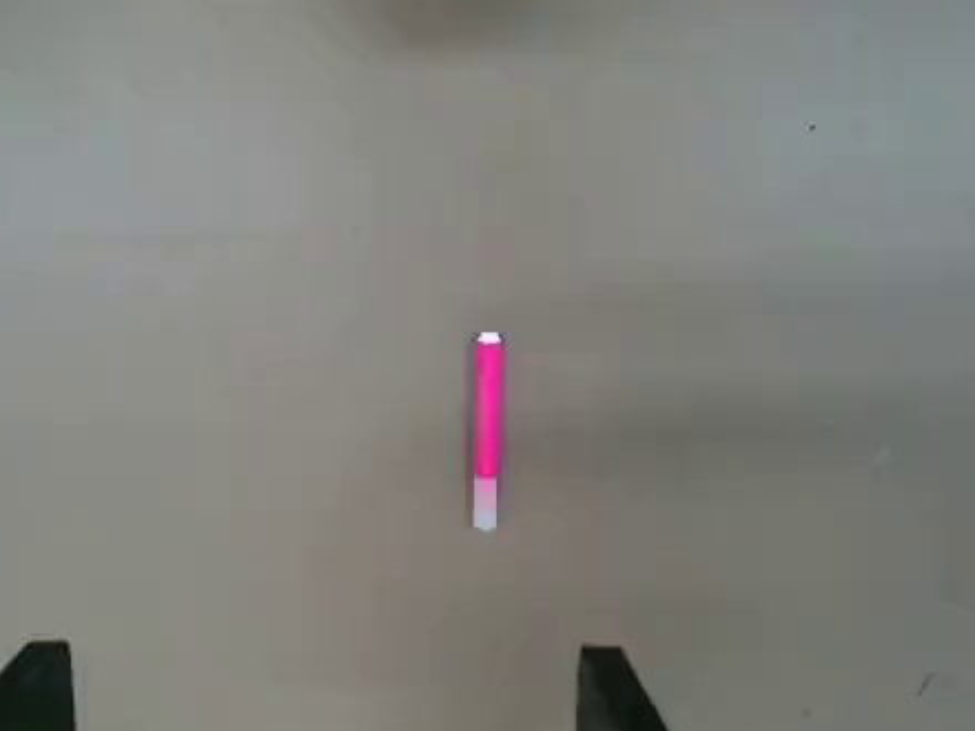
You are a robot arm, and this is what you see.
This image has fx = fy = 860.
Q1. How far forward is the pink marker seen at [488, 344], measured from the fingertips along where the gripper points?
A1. 413 mm

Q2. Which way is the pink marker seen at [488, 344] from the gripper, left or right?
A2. Right

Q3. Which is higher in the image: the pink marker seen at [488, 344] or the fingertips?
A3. The pink marker seen at [488, 344]

